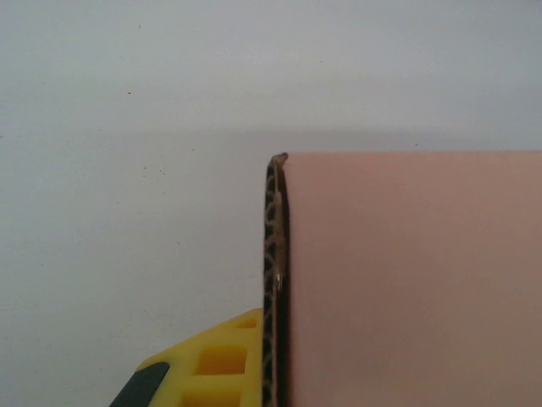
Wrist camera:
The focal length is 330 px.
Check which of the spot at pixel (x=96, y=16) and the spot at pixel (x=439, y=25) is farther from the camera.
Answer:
The spot at pixel (x=439, y=25)
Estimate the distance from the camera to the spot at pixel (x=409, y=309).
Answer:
2.3 inches
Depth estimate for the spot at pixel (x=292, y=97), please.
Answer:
10.6 inches
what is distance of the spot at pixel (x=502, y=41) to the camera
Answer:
15.1 inches
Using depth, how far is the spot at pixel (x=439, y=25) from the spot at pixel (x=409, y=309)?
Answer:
16.5 inches
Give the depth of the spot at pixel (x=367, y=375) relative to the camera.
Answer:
2.1 inches
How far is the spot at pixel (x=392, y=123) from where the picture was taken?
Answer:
11.0 inches
